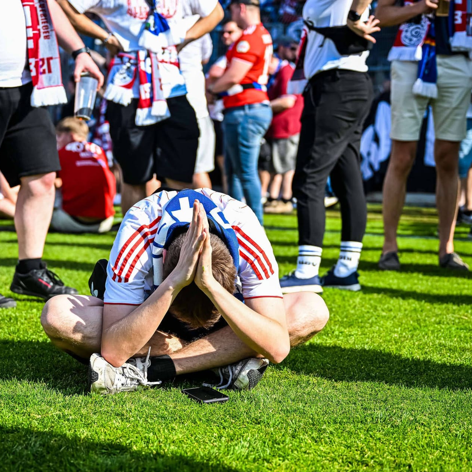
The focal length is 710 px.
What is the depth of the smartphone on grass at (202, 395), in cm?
231.1
